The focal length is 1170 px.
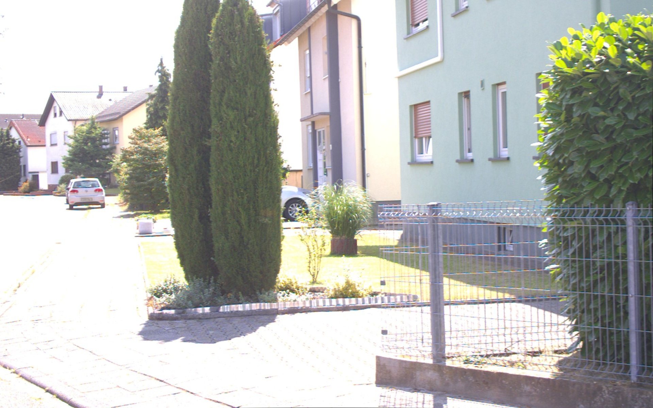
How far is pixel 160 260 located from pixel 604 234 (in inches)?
540

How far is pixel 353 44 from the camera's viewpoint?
34954mm

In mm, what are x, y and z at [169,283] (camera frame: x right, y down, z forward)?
(-2160, 1154, 16217)

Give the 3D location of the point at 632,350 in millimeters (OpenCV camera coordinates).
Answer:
(1879, 911, 7117)

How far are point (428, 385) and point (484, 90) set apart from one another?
13.5 meters

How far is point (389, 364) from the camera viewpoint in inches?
322

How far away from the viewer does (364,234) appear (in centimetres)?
2062

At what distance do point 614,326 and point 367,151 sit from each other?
26.2 metres

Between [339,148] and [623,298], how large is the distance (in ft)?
98.2

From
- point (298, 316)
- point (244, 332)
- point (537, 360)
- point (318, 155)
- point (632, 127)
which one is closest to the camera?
point (632, 127)

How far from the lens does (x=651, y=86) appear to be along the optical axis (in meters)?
6.98

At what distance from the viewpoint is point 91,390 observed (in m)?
8.76

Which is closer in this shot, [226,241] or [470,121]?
[226,241]

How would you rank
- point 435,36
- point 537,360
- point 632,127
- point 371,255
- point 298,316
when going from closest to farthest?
point 632,127 < point 537,360 < point 298,316 < point 371,255 < point 435,36

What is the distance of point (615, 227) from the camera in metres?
7.29

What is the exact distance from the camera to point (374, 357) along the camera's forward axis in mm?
9527

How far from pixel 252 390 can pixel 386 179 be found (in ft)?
83.0

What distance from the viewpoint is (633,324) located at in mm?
7048

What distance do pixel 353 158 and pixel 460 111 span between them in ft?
43.1

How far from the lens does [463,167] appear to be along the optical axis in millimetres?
22324

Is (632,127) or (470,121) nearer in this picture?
(632,127)

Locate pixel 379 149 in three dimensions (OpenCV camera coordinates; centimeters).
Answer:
(157, -144, 3332)

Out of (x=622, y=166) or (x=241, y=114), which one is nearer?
(x=622, y=166)
